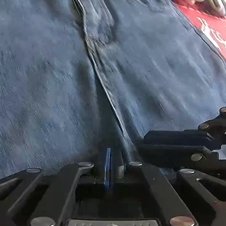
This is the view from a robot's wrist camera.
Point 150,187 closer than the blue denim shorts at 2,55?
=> yes
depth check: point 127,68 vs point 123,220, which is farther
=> point 127,68
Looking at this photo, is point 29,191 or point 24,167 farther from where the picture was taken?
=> point 24,167
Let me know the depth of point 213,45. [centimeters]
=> approx. 35.5 cm
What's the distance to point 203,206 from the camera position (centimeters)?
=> approx. 7.2 cm
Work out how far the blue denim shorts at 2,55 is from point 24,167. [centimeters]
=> approx. 8.7 cm
